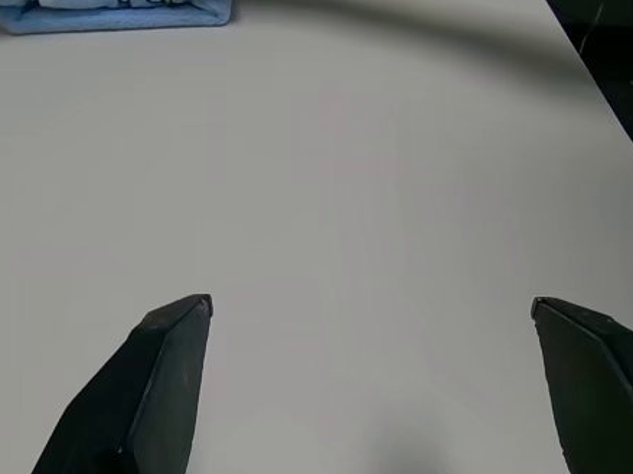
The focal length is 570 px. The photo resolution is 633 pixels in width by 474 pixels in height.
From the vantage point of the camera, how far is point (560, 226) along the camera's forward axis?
0.264 meters

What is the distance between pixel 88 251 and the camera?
0.248 meters

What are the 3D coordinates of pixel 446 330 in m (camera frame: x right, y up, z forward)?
(0.050, -0.036, 0.218)

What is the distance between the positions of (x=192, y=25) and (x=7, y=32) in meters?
0.137

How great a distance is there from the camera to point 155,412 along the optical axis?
0.282 ft

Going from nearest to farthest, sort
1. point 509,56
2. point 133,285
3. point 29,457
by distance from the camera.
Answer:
point 29,457 < point 133,285 < point 509,56

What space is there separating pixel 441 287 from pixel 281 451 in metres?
0.096

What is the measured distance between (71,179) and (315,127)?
13.3 cm

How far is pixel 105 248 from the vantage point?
249 millimetres

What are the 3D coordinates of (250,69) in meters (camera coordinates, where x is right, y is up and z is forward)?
(-0.044, 0.111, 0.379)

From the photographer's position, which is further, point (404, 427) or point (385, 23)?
point (385, 23)

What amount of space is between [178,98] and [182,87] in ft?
0.048

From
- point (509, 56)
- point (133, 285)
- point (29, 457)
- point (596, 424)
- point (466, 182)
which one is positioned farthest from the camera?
point (509, 56)

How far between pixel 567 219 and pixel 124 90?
270 millimetres

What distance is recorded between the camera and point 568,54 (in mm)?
404

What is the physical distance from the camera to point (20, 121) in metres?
0.331

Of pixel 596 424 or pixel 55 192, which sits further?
pixel 55 192

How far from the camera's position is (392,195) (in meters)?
0.280

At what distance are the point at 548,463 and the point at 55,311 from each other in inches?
7.37

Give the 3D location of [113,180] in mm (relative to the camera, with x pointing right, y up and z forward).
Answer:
(-103, 28, 287)

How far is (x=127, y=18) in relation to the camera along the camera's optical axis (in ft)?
1.396

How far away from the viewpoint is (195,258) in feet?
0.802
